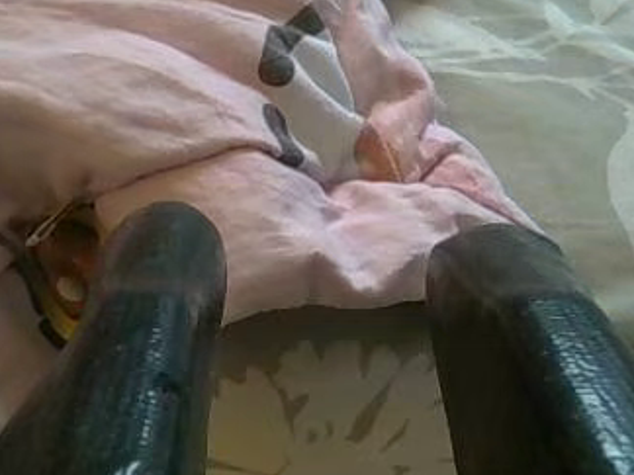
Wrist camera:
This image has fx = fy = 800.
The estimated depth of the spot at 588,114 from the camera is 31.0 cm.
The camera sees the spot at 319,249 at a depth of 21.1 cm.
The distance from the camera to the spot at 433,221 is 24.1 cm.
